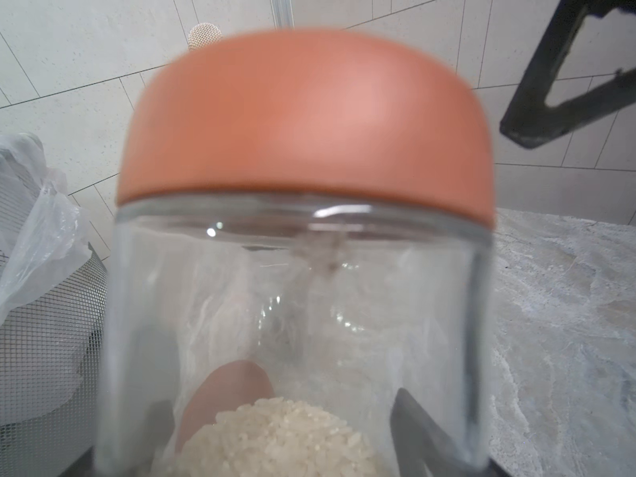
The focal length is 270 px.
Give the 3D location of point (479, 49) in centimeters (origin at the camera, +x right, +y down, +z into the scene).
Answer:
(27.2, -30.2, 51.1)

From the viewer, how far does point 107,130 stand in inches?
17.28

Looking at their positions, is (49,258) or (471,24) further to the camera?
(471,24)

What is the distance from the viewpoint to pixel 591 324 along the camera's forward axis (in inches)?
12.57

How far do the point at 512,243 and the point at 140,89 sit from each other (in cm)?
67.2

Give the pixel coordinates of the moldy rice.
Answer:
(276, 437)

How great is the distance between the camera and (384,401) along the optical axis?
0.163 m

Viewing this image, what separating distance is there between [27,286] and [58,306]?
49 mm

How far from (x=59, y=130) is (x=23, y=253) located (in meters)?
0.353

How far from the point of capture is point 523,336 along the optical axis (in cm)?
31.7

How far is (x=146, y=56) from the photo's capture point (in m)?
0.468

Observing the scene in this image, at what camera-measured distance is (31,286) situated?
0.172 meters

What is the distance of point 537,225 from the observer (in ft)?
1.516

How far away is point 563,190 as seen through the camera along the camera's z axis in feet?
1.715

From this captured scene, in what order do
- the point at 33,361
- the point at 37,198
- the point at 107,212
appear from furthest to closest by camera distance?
1. the point at 107,212
2. the point at 33,361
3. the point at 37,198

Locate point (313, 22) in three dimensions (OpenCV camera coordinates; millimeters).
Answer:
(-17, -472, 648)

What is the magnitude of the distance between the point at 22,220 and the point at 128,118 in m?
0.383

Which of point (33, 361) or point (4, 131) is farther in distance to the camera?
point (4, 131)
